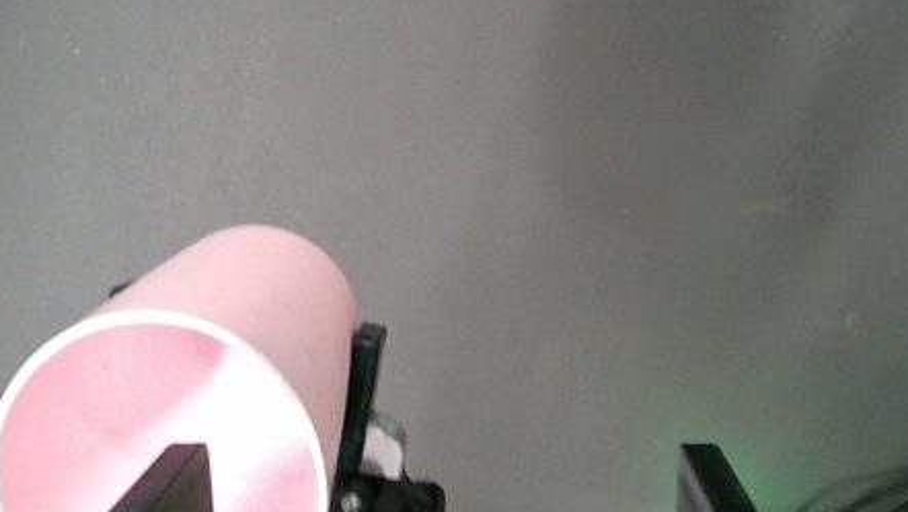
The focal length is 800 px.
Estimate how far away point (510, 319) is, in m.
0.69
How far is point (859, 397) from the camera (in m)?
0.74
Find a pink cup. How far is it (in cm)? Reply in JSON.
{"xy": [163, 383], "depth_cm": 22.2}
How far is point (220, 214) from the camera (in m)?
0.63
